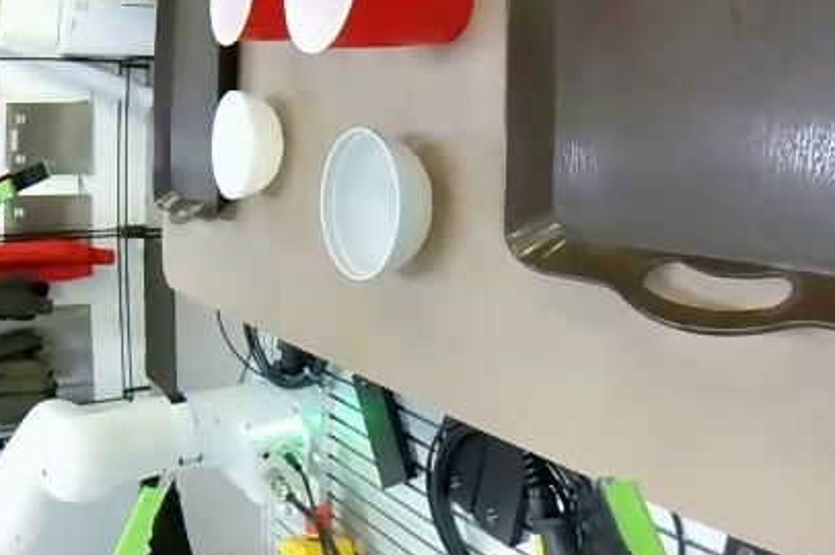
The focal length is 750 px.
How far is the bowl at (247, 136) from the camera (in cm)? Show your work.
True size ≈ 10.4 cm
Edge pixels: (247, 93), (247, 196)
Size in the image = 196 - 93 = 103 px
Depth = focal length * true size / size in the image = 750 * 10.4 / 103 = 75.7 cm
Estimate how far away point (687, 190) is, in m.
0.360
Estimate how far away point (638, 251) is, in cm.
38.9
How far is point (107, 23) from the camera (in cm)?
347.7
